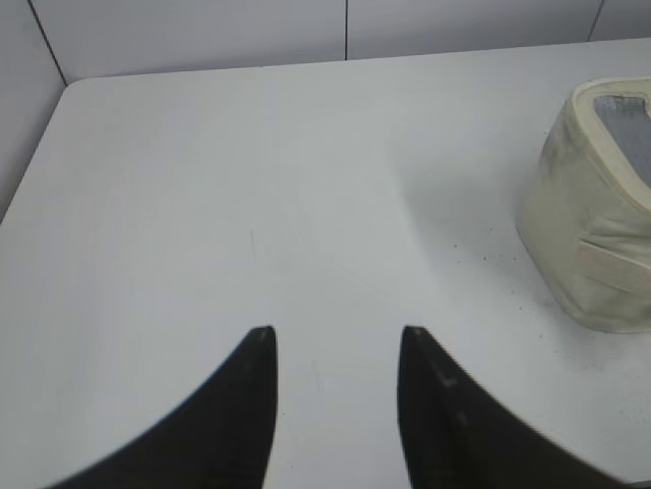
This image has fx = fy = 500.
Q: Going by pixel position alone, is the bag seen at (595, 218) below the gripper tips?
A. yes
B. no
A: B
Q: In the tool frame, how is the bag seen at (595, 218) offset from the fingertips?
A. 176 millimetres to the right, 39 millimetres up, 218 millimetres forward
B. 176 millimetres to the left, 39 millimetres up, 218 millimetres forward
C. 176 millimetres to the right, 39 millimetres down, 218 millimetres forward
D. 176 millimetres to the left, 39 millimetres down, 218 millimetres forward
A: C
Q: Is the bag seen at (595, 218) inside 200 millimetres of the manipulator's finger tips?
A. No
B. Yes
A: A
